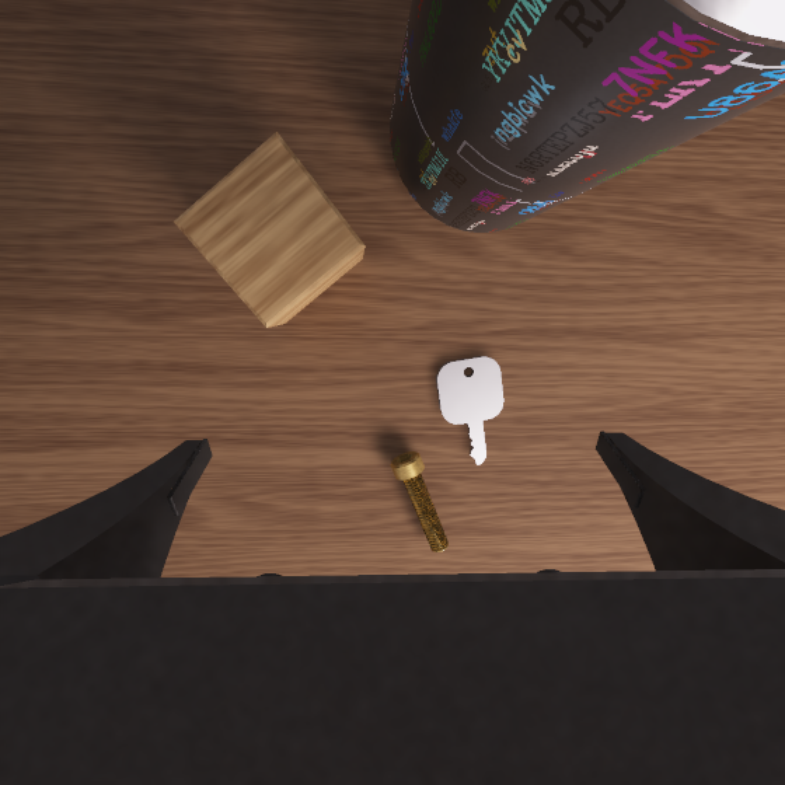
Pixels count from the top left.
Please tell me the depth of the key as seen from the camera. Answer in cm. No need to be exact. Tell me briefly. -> Close to 17 centimetres.
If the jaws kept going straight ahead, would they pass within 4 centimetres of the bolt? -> No
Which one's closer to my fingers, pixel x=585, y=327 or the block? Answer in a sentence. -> My pick is the block.
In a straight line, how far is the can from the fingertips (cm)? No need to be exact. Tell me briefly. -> roughly 8 centimetres
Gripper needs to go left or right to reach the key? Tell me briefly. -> Right, I think.
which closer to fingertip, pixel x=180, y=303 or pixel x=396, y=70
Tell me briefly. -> Looks like pixel x=180, y=303.
